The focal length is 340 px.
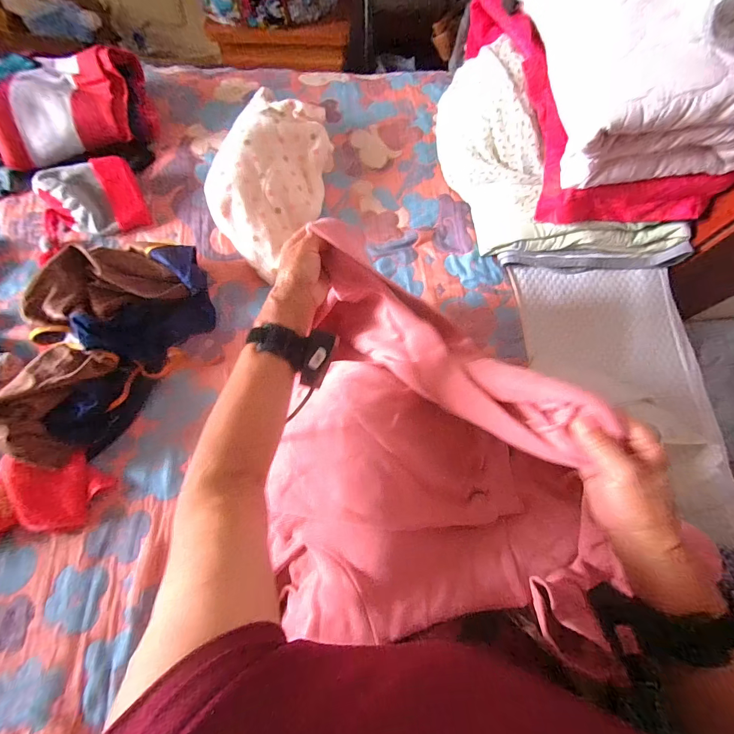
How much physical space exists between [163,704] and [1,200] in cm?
100.2

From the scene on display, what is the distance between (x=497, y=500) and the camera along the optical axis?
0.475 m

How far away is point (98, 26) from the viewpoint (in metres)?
1.148

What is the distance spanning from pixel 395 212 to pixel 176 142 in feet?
1.669

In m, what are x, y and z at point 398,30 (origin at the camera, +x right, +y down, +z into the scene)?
(0.099, -1.054, 1.051)

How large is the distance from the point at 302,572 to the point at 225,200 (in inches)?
24.49

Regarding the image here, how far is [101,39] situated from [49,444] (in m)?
1.470

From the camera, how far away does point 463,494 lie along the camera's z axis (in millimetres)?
469

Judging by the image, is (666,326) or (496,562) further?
(666,326)

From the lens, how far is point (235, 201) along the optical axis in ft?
2.015

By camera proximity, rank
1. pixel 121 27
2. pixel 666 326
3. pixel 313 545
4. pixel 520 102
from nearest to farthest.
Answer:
pixel 313 545, pixel 520 102, pixel 666 326, pixel 121 27

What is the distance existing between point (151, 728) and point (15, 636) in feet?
1.954

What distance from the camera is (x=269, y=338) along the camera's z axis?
14.85 inches

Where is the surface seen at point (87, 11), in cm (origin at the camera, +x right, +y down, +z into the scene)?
(-94.0, -119.4, 112.7)

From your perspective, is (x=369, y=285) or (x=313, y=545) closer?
(x=313, y=545)

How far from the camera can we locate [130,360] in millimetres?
570

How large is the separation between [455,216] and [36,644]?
100.0 cm

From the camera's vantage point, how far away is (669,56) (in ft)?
1.398

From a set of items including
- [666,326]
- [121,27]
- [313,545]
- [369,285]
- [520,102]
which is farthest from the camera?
[121,27]

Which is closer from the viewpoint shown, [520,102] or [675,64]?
[675,64]

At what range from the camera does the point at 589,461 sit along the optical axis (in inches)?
12.82

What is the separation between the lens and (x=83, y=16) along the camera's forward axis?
112.4cm

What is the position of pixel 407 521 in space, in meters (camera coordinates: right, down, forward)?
(0.052, 0.197, 0.429)
